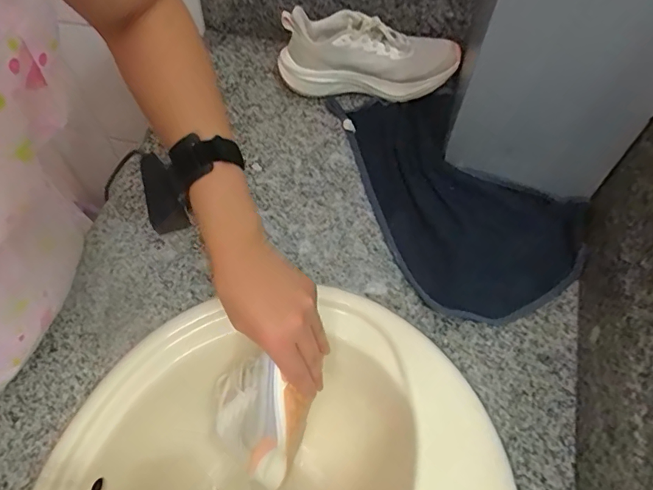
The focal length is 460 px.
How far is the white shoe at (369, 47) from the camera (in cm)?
64.1
